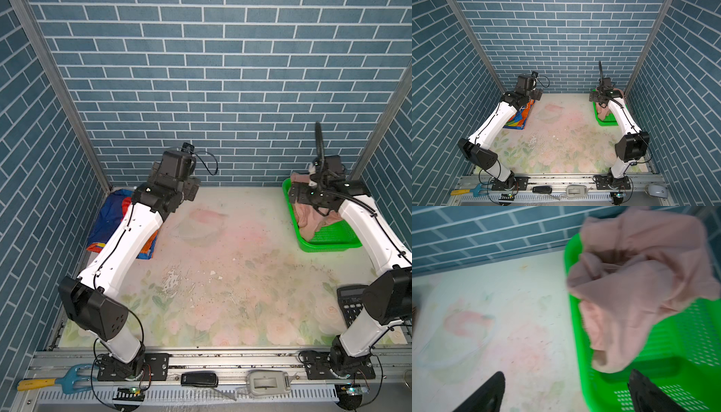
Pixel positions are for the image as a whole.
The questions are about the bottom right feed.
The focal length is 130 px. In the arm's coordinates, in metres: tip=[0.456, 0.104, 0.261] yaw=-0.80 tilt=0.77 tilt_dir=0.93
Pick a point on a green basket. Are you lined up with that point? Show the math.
Green basket: at (670, 369)
Where the gripper would land, going straight down: (576, 352)
Gap right in the picture ≈ 0.215 m
Gap up in the picture ≈ -0.034 m
Picture right, in the arm's axes = (cos(yaw), sin(yaw)) = (cos(-0.80), sin(-0.80)) = (0.697, -0.717)
Picture up, in the arm's axes = (-sin(yaw), cos(yaw)) = (0.717, 0.697)
Move = gap right * picture right + gap up * picture up = 0.215 * (0.697, -0.717) + (-0.034) * (0.717, 0.697) = (0.125, -0.178) m
Target = tip + move = (0.456, 0.104) + (0.125, -0.178) = (0.581, -0.074) m
Distance to move = sqrt(0.125^2 + (-0.178)^2) = 0.218 m
Lined up (within 0.02 m)? 0.218 >= 0.02, so no
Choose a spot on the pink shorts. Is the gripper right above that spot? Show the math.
Pink shorts: at (635, 283)
Where the gripper would land, going straight down: (576, 352)
Gap right in the picture ≈ 0.105 m
Gap up in the picture ≈ 0.108 m
Picture right, in the arm's axes = (cos(yaw), sin(yaw)) = (cos(-0.80), sin(-0.80)) = (0.697, -0.717)
Picture up, in the arm's axes = (-sin(yaw), cos(yaw)) = (0.717, 0.697)
Move = gap right * picture right + gap up * picture up = 0.105 * (0.697, -0.717) + 0.108 * (0.717, 0.697) = (0.151, 0.000) m
Target = tip + move = (0.456, 0.104) + (0.151, 0.000) = (0.607, 0.104) m
Distance to move = sqrt(0.151^2 + 0.000^2) = 0.151 m
Lined up (within 0.02 m)? 0.151 >= 0.02, so no
